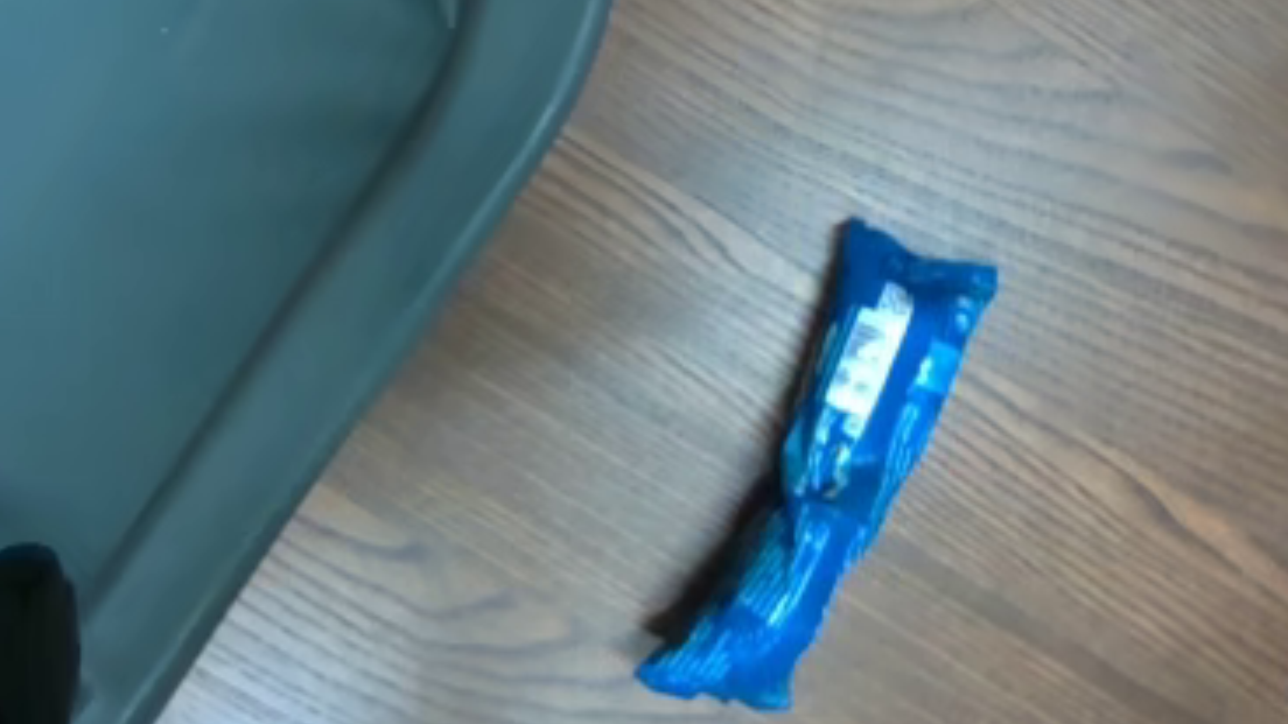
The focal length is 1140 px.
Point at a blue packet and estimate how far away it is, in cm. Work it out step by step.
Location: (911, 299)
Endpoints: (718, 696), (920, 261)
Size in the image = sqrt((920 - 718)^2 + (696 - 261)^2) = 480 px
True size: about 17.8 cm
Depth = focal length * true size / size in the image = 1140 * 17.8 / 480 = 42.3 cm
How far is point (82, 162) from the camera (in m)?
0.402
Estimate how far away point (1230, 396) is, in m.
0.447
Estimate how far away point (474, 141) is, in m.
0.148
